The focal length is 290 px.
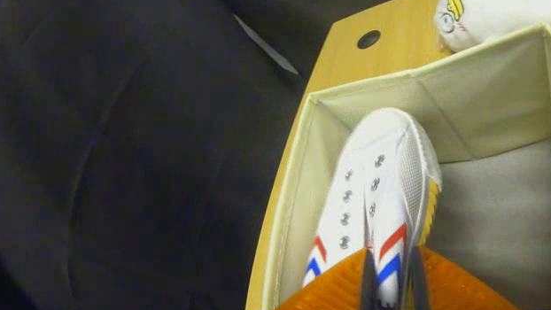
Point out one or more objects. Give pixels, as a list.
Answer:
- white canvas shoe [380, 198]

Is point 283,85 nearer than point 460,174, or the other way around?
point 460,174

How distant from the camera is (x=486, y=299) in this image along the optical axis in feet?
0.227

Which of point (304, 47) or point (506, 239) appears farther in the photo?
point (304, 47)

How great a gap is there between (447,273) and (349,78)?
1.637 feet

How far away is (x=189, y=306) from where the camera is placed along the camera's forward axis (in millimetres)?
714

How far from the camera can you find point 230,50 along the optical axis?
0.861m

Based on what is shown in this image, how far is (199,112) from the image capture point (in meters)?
0.826

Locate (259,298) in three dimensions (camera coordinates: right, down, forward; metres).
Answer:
(-0.050, 0.269, 0.438)

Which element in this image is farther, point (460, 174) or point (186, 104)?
point (186, 104)

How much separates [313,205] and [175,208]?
65.2 centimetres

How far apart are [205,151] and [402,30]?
2.060 ft

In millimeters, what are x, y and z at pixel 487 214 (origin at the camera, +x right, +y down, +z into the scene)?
(187, 68, 209)

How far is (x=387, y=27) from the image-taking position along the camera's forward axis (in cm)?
51.6

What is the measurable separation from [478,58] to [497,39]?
0.019 meters

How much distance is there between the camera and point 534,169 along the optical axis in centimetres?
18.1

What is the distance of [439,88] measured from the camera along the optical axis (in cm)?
17.0

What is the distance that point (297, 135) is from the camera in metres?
0.225
